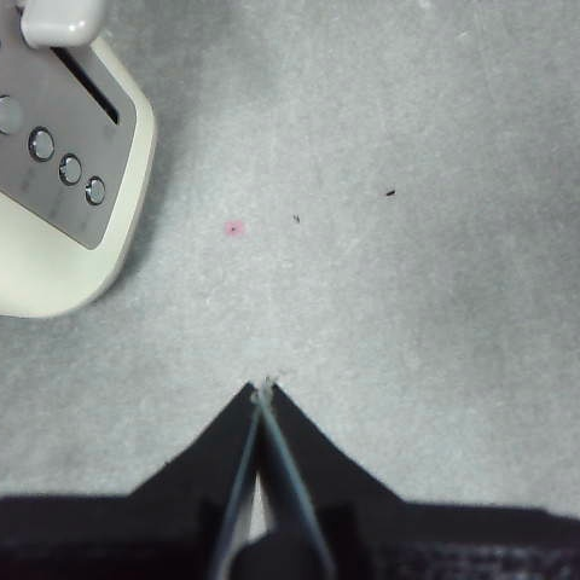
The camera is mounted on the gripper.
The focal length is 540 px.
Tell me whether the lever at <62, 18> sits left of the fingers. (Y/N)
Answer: Y
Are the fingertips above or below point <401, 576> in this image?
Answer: above
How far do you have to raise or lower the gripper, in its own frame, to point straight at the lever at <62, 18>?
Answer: 9.2 cm up
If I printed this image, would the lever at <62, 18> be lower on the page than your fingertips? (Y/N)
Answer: N
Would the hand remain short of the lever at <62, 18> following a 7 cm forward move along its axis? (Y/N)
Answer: Y
